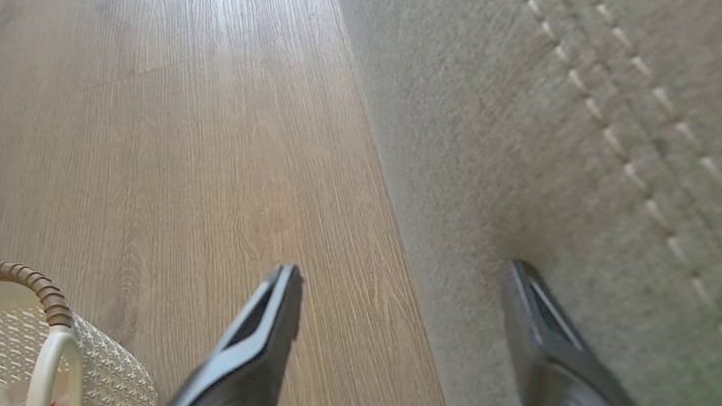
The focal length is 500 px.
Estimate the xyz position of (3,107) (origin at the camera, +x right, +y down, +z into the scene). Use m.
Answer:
(-0.432, -0.116, 0.623)

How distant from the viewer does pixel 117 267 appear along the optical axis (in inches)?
18.70

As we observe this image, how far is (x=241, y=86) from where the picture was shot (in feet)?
1.839

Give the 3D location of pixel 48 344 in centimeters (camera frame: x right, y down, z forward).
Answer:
(-16.7, 7.6, 27.7)

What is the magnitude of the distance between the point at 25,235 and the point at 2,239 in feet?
0.087

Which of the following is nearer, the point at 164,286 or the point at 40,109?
the point at 164,286

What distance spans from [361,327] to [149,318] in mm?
186

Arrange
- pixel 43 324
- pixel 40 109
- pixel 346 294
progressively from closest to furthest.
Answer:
pixel 43 324 < pixel 346 294 < pixel 40 109

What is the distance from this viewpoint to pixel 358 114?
50.9 centimetres

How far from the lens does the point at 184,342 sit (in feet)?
1.397

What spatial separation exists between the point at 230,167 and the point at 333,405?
0.252 metres

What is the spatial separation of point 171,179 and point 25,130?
0.221 metres

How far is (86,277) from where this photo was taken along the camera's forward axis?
47.6 centimetres

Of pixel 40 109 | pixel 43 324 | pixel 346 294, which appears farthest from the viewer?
pixel 40 109

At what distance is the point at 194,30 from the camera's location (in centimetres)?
62.2

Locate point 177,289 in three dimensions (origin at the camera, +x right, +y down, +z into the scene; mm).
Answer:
(-160, 77, 451)

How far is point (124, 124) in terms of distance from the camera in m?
0.565

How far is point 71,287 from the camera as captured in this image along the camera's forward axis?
18.66 inches

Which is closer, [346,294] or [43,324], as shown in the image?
[43,324]

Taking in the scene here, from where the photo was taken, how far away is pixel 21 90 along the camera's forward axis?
0.632 meters

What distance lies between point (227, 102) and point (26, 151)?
0.770ft

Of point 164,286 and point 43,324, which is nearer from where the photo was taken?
point 43,324
